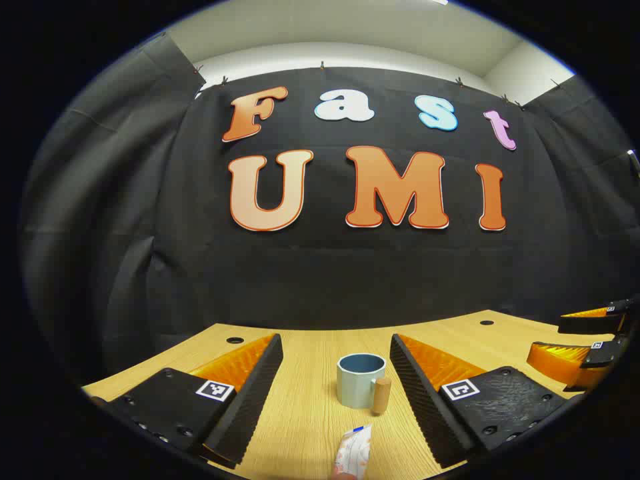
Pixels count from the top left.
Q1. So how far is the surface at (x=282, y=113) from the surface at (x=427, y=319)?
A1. 861 millimetres

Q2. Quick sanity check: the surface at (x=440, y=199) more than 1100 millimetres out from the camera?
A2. no

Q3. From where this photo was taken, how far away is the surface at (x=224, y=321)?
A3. 571 millimetres

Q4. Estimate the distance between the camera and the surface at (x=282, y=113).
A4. 570 millimetres

